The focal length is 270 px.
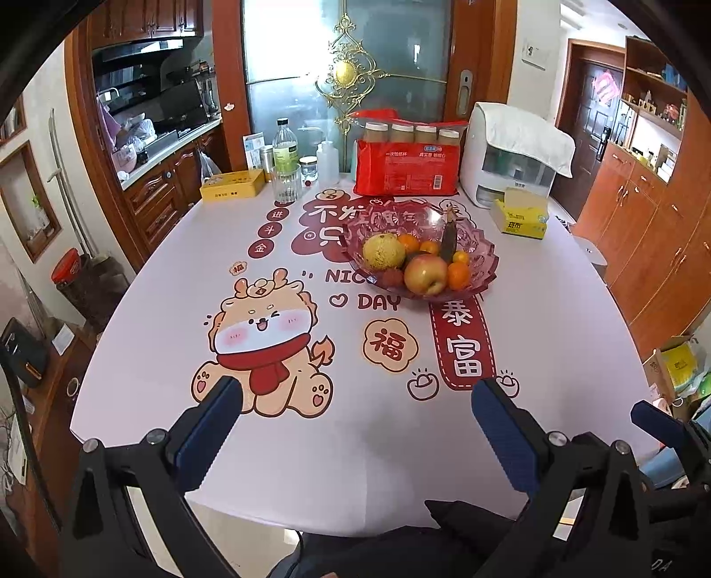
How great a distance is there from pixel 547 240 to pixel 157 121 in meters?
2.660

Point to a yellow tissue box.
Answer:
(522,218)

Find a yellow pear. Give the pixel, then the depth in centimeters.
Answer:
[383,251], 40.4 centimeters

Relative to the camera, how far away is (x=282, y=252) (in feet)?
1.744

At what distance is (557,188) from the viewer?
2.409 m

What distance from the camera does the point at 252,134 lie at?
2.361ft

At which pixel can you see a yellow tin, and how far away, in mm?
(233,185), 671 mm

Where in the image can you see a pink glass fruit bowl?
(482, 251)

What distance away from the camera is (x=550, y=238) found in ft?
2.004

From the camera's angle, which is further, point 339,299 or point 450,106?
point 450,106

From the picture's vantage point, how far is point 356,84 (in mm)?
609

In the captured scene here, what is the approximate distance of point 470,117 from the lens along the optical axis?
578 mm

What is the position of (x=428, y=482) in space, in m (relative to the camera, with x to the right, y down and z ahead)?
(0.089, 0.214, 0.265)

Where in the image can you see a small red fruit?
(393,279)

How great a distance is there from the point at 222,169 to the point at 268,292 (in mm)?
2050

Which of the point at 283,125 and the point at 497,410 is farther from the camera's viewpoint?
the point at 283,125

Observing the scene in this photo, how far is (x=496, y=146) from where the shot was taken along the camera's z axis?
0.503m

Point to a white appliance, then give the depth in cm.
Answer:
[511,151], 50.5 cm

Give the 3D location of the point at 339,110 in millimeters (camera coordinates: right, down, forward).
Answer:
(-43, -570, 673)

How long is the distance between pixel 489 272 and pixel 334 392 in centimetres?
30.5

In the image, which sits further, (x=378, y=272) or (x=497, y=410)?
(x=378, y=272)

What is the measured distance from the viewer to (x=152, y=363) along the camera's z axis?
35.5 centimetres

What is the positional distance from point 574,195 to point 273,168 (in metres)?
3.083
